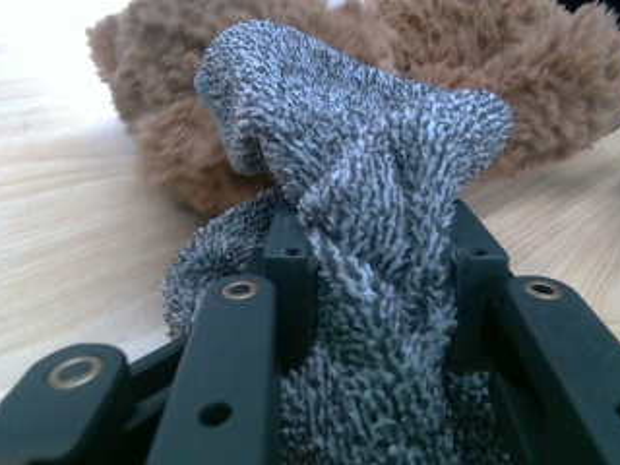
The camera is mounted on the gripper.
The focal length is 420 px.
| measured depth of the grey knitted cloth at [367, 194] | 9cm |
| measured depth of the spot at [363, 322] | 8cm |
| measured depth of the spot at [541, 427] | 6cm |
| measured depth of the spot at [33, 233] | 20cm |
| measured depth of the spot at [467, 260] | 8cm |
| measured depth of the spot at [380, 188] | 9cm |
